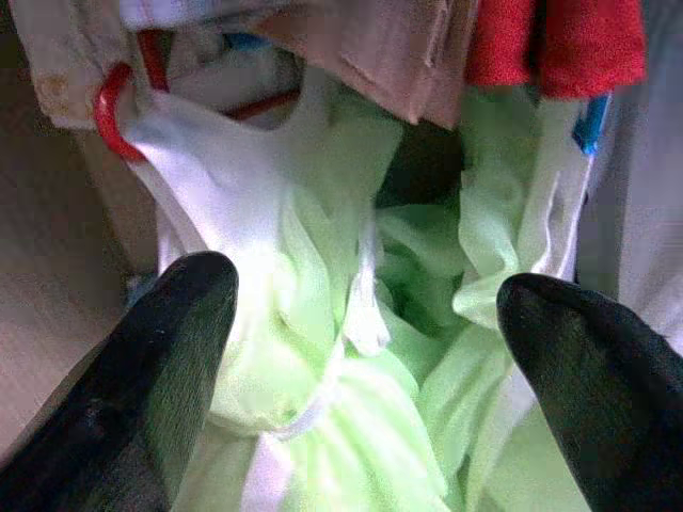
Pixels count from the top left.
- Which is the closer of the two, point (222, 68) or point (596, 43)?
= point (596, 43)
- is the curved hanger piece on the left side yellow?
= no, the curved hanger piece on the left is red.
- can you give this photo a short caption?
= gripper reaching toward pale hanging clothes
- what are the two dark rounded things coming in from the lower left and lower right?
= the gripper's fingers
- Compared with point (664, 192), is the spot located at (428, 405) farther from the camera? (Y/N)
= Y
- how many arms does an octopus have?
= an octopus has eight arms.
- Which is closer to the camera if you compare point (345, 187) and point (282, 212)?
= point (282, 212)
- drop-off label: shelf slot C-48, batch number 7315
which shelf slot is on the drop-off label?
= the label says shelf slot C-48.
